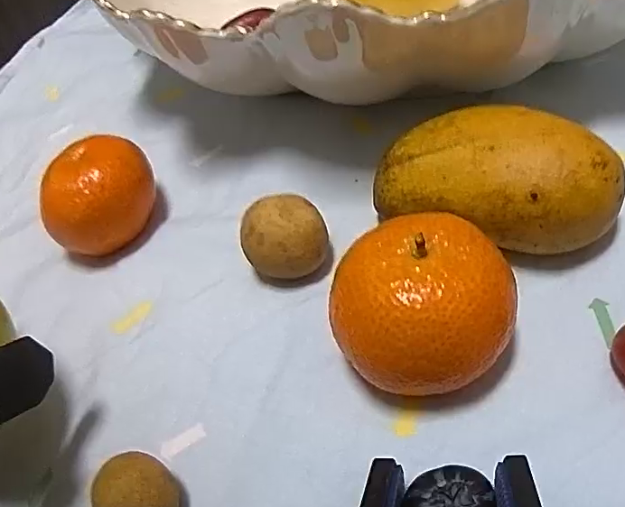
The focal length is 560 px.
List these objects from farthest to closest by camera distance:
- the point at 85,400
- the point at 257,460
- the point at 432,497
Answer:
the point at 85,400 → the point at 257,460 → the point at 432,497

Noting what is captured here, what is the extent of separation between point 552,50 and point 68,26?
31.7 centimetres

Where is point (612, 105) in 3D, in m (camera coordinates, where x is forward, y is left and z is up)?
(0.196, -0.117, 0.064)

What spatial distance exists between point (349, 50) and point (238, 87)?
58 mm

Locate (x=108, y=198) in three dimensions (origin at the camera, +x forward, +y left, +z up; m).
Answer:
(0.181, 0.070, 0.020)

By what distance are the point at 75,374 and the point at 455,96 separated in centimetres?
17.2

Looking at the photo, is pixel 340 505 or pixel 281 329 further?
pixel 281 329

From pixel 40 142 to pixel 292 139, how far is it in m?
0.14

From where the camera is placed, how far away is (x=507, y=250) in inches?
6.35

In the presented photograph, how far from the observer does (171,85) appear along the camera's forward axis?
262mm

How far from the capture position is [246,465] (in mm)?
137

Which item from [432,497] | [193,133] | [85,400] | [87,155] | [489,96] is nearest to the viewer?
[432,497]

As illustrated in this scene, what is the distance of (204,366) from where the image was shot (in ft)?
0.52

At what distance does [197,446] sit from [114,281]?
0.07m

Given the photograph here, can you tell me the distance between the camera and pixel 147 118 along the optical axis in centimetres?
24.8

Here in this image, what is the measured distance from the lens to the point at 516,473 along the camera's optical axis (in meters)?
0.10

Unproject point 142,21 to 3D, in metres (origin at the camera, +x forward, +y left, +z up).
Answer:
(0.171, 0.061, 0.078)

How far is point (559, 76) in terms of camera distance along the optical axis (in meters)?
0.21

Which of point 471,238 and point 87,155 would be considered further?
point 87,155

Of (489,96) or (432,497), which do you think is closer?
(432,497)

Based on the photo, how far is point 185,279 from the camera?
18.2 cm

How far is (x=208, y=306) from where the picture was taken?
0.17m

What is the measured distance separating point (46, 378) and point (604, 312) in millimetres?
155
